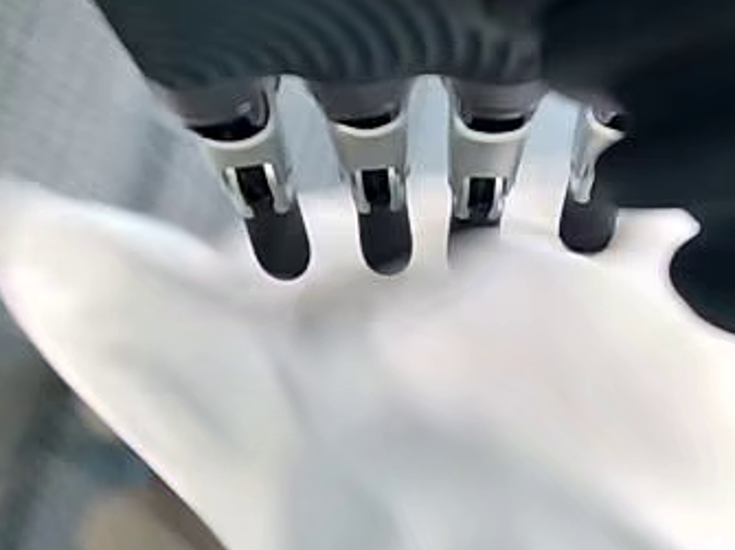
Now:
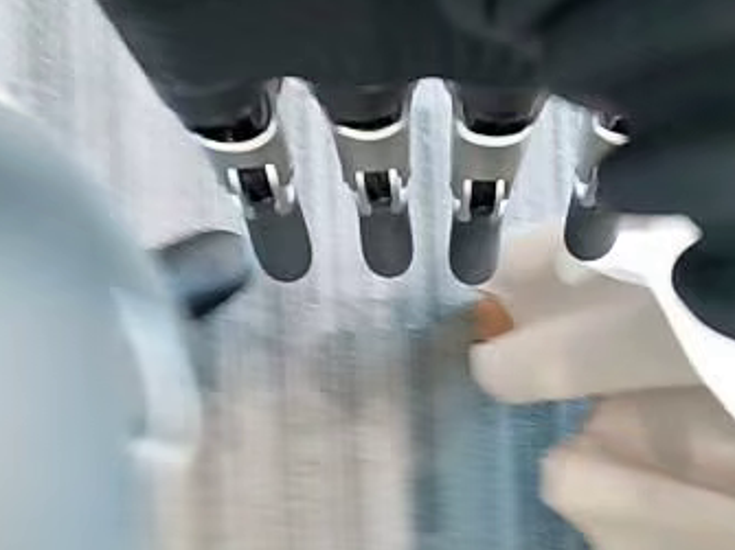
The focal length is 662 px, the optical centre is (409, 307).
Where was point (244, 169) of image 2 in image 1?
on the gripper
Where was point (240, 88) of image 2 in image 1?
on the gripper
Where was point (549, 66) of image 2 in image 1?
on the gripper
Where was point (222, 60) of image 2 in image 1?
on the gripper
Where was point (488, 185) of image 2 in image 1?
on the gripper
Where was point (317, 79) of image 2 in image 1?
on the gripper
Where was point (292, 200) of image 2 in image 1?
on the gripper
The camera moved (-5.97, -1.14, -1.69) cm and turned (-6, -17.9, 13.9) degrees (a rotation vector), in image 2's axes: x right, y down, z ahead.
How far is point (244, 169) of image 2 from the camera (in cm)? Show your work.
Match in image 1: it moves with the camera, so can't triangulate
Depth by eye: about 14.1 cm
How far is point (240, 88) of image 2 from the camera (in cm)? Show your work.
Match in image 1: it moves with the camera, so can't triangulate
Depth by eye: about 10.4 cm
